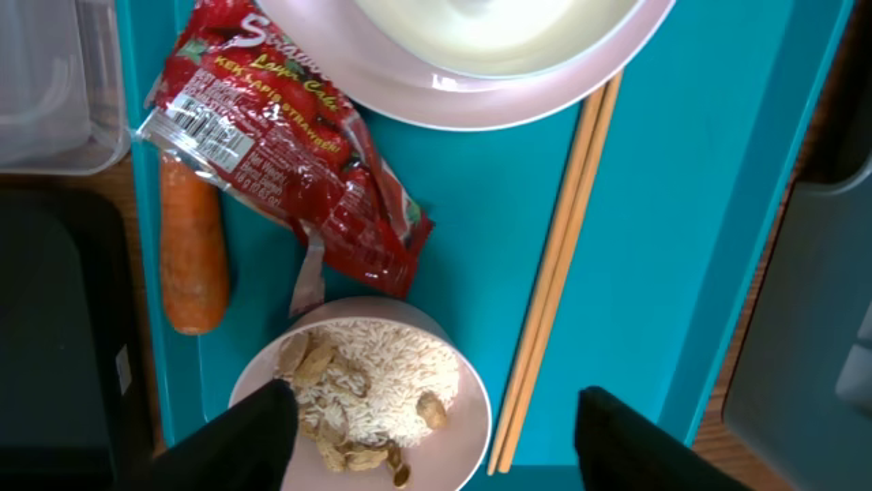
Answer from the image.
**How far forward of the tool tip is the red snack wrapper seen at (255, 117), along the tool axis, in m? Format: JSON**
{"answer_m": 0.116}

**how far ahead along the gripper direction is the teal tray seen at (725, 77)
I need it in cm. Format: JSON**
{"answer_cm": 15.1}

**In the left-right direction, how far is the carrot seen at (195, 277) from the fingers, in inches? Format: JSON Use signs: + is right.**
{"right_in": -4.1}

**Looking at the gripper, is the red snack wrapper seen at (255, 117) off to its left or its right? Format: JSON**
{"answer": "left"}

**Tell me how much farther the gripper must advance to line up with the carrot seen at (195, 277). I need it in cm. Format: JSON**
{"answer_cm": 9.6}

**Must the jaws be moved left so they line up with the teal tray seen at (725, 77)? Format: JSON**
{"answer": false}

